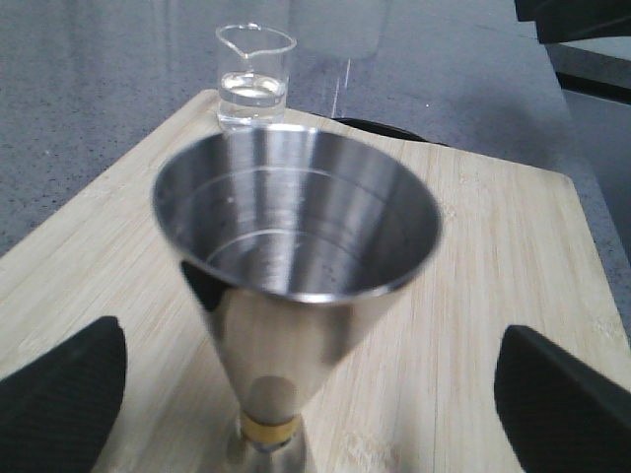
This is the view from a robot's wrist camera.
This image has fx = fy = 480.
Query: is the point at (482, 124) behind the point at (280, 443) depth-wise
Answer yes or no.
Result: Yes.
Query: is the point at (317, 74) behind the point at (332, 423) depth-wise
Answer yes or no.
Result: Yes.
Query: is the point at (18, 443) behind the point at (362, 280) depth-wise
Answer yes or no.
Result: No.
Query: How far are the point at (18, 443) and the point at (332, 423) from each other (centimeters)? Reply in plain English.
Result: Best guess: 11.8 centimetres.
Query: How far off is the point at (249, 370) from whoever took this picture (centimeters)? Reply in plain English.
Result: It's about 8.6 centimetres away.
